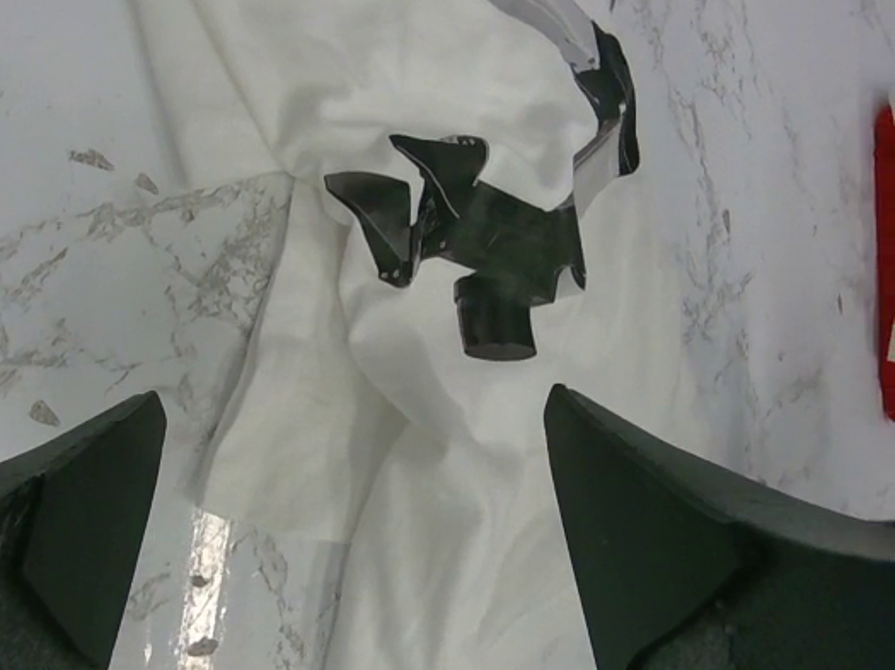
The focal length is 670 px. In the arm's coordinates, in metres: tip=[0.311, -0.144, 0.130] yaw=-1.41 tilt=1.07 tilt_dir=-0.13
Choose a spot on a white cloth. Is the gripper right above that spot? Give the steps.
White cloth: at (309, 38)
Going straight down, the gripper lands at: (210, 410)
Error right in the image ≈ 0.037 m
Error up in the image ≈ 0.154 m
Image right, in the arm's axes = (cos(yaw), sin(yaw)) = (cos(-1.41), sin(-1.41)) = (0.160, -0.987)
Image up, in the arm's axes = (-sin(yaw), cos(yaw)) = (0.987, 0.160)
Move = error right × image right + error up × image up = 0.037 × (0.160, -0.987) + 0.154 × (0.987, 0.160) = (0.158, -0.012) m
New position = tip + move = (0.311, -0.144) + (0.158, -0.012) = (0.469, -0.156) m
Length of the move = √(0.158² + (-0.012)²) = 0.158 m
Lined up (within 0.02 m)? 0.158 ≥ 0.02, so no
